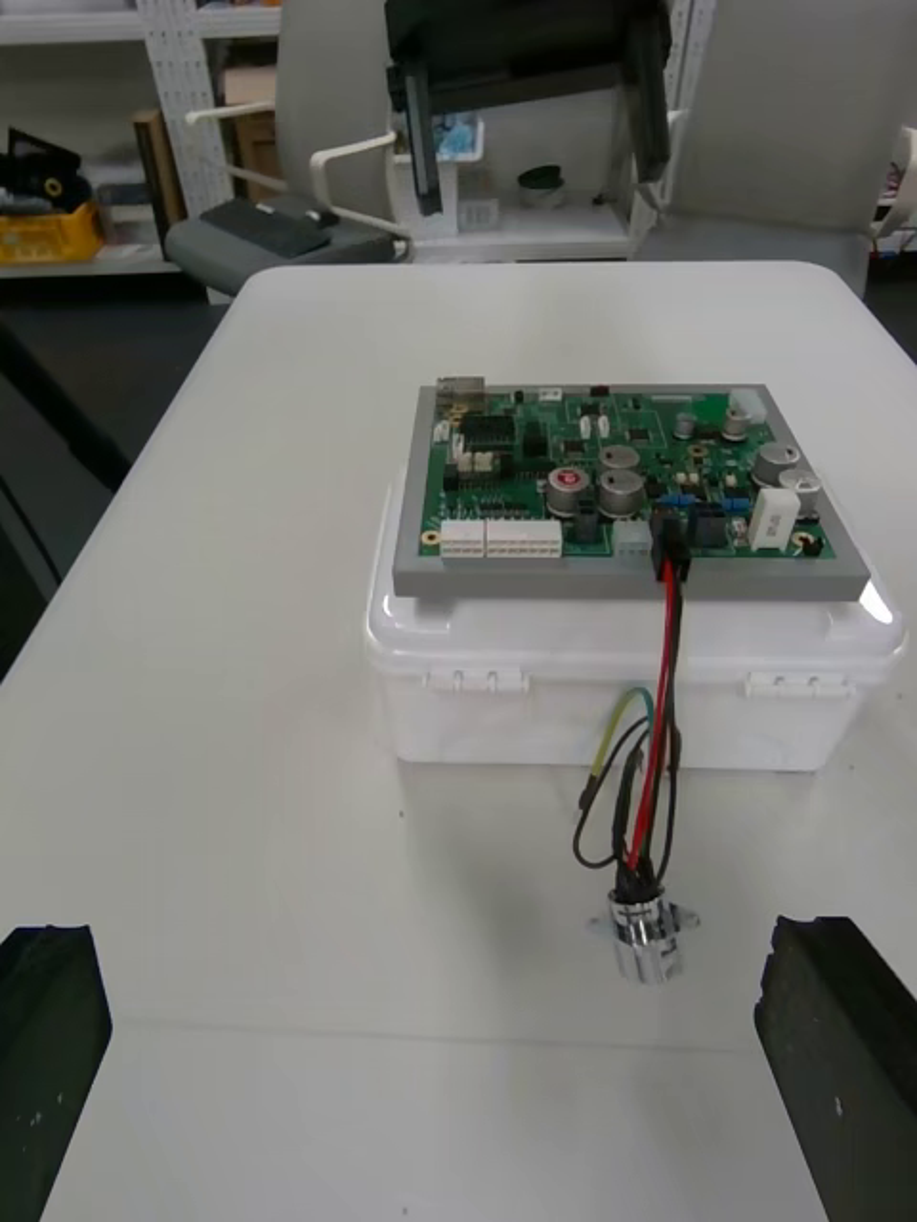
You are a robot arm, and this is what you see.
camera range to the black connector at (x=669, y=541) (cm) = 30
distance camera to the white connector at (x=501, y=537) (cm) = 31
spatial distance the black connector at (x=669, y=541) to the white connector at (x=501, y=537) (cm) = 7
